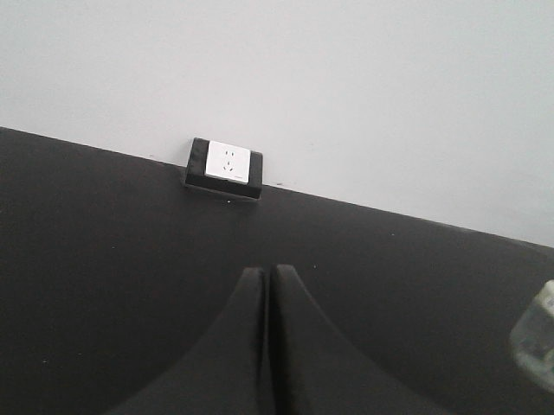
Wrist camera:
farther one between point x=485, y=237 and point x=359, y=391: point x=485, y=237
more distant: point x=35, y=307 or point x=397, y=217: point x=397, y=217
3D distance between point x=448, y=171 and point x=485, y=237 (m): 0.194
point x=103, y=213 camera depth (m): 0.621
